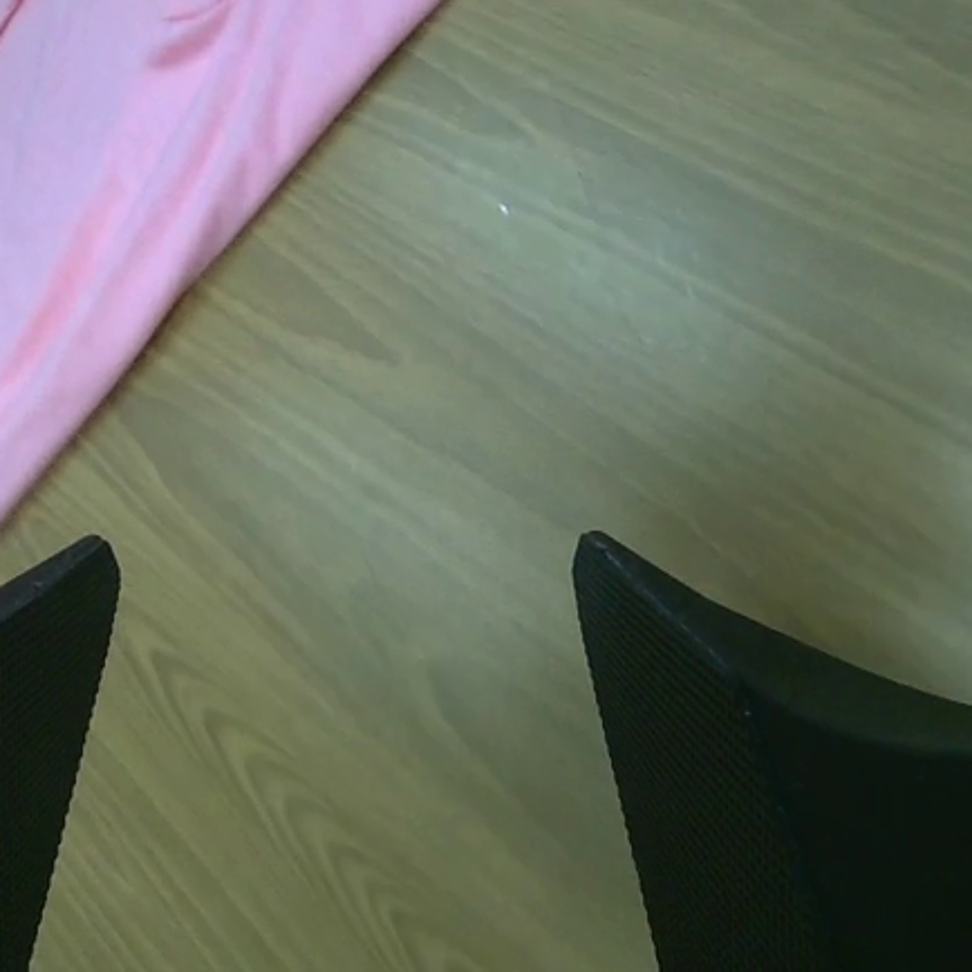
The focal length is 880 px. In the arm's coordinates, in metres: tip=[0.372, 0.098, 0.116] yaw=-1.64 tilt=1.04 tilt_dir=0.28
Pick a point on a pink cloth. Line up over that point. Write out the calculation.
Pink cloth: pixel (59, 92)
Spot straight below the gripper: (548, 535)
Offset right in the picture ≈ -0.194 m
Offset up in the picture ≈ 0.172 m
Picture right, in the arm's axes = (cos(yaw), sin(yaw)) = (cos(-1.64), sin(-1.64)) = (-0.069, -0.998)
Picture up, in the arm's axes = (-sin(yaw), cos(yaw)) = (0.998, -0.069)
Move = offset right · picture right + offset up · picture up = -0.194 · (-0.069, -0.998) + 0.172 · (0.998, -0.069) = (0.185, 0.182) m
New position = tip + move = (0.372, 0.098) + (0.185, 0.182) = (0.557, 0.280) m
Distance to move = √(0.185² + 0.182²) = 0.260 m
Lined up already (within 0.02 m)? 0.260 ≥ 0.02, so no
